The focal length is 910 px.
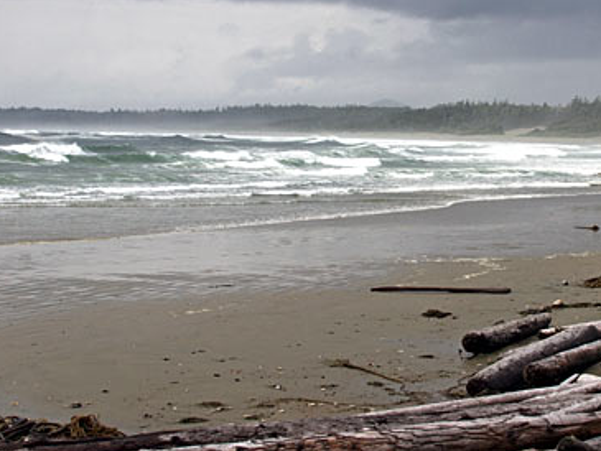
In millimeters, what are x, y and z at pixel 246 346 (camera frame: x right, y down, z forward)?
(-478, 1088, 8429)

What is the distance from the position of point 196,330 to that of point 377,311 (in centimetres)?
195

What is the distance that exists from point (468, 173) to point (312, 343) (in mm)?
30995

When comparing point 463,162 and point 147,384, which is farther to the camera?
point 463,162

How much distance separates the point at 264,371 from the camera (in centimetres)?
761

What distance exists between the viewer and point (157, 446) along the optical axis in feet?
14.4

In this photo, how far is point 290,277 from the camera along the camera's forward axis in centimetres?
1215

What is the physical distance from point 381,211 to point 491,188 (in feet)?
32.0

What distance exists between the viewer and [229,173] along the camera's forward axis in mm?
36859

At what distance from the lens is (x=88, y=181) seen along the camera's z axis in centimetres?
3107

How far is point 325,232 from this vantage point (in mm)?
17165

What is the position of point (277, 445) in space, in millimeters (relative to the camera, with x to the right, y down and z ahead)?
(-99, 1004, 4286)

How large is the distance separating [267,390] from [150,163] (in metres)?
35.3

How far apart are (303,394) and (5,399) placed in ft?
7.23

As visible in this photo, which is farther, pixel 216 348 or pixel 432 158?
pixel 432 158

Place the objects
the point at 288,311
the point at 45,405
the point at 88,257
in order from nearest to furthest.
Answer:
the point at 45,405, the point at 288,311, the point at 88,257

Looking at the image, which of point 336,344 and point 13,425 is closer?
point 13,425

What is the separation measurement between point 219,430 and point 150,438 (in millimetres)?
371

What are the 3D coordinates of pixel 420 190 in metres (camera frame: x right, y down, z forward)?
(3.91, -1.15, 29.47)

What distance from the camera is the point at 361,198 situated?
2578 cm

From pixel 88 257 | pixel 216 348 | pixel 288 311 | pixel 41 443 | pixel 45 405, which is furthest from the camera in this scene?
pixel 88 257

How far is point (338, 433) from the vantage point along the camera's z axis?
442cm

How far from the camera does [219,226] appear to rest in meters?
18.4
